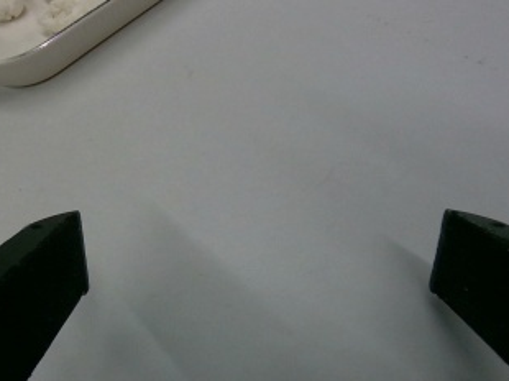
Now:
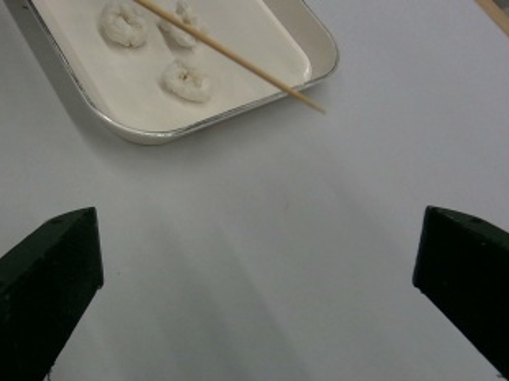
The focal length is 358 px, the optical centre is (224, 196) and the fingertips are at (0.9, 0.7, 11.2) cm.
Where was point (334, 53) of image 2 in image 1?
out of view
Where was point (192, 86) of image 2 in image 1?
[65, 16]
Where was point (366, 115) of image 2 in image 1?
out of view
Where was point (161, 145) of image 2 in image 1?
[51, 76]
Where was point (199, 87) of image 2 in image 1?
[70, 14]
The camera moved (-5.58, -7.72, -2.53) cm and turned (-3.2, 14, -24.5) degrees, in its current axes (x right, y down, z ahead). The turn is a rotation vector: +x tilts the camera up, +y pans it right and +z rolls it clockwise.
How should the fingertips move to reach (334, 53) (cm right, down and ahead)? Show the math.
Match in image 1: out of view, so can't triangulate
Depth ≈ 20.7 cm
Right of the camera = (x - centre x) · depth / focal length = (334 - 224) · 20.7 / 358 = 6.4 cm
Down from the camera = (y - centre y) · depth / focal length = (53 - 196) · 20.7 / 358 = -8.3 cm
From the fingertips = (right, down, depth) - fingertips = (6.4, -8.3, 20.7) - (0.9, 0.7, 11.2) = (5.5, -9.0, 9.5) cm
Between the fingers? no
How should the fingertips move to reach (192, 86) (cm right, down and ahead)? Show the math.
Match in image 1: (65, 16)
Lens distortion: small
Without the rotation = (65, 16) rotated by (3.2, -14, 24.5) degrees = (55, -113)
Parallax in y = -113 - 86 = -199 px
Pixels from centre = -113 - 196 = -309 px
Depth = (focal length · move down - pixels from centre · move ahead) / parallax = (358 · (-7.72) - (-309) · (-2.53)) / (-199) = (-2763.76 - 781.77) / (-199) = -3545.53 / (-199) = 17.8 cm
Right of the camera = (x - centre x) · depth / focal length = (192 - 224) · 17.8 / 358 = -1.6 cm
Down from the camera = (y - centre y) · depth / focal length = (86 - 196) · 17.8 / 358 = -5.5 cm
From the fingertips = (right, down, depth) - fingertips = (-1.6, -5.5, 17.8) - (0.9, 0.7, 11.2) = (-2.5, -6.2, 6.6) cm
Between the fingers? no
